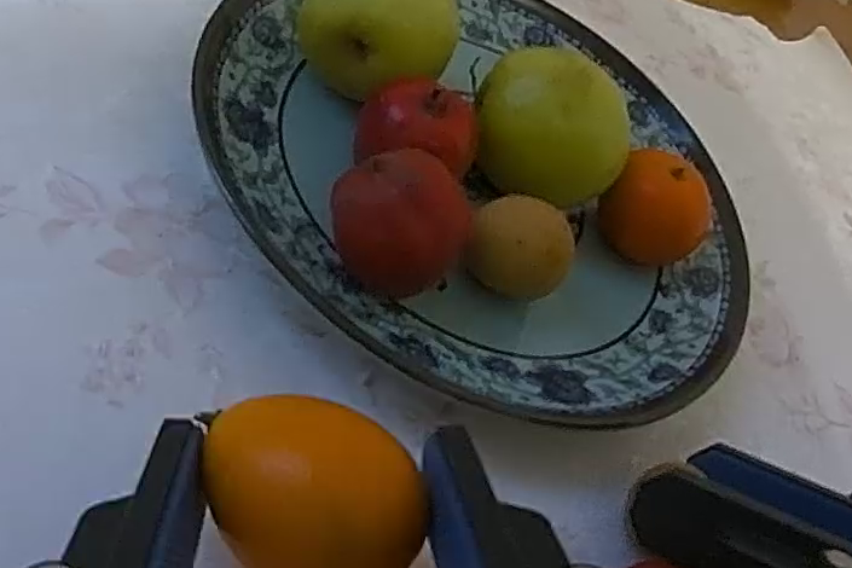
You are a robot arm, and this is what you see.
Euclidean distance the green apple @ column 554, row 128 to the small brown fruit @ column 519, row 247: 0.03 m
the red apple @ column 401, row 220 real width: 0.03 m
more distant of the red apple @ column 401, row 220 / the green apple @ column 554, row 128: The green apple
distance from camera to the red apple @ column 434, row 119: 0.18 m
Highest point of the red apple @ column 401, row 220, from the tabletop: 0.03 m
